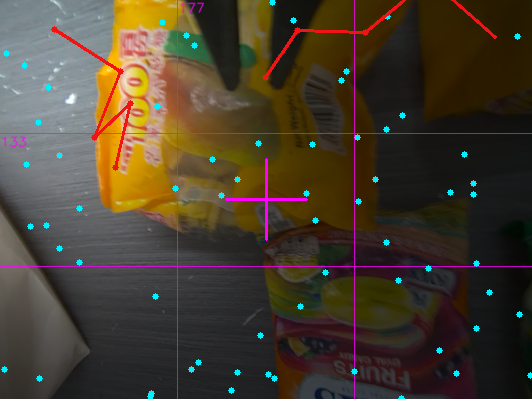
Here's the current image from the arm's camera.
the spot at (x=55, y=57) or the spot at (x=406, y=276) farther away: spot at (x=55, y=57)
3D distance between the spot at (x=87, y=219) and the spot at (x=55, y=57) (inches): 5
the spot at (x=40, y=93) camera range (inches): 9
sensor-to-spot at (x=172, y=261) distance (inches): 8
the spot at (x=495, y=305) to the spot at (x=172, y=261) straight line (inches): 9
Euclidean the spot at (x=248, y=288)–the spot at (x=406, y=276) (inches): 5
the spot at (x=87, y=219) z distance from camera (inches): 9
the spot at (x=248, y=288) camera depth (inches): 8
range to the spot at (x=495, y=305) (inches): 6
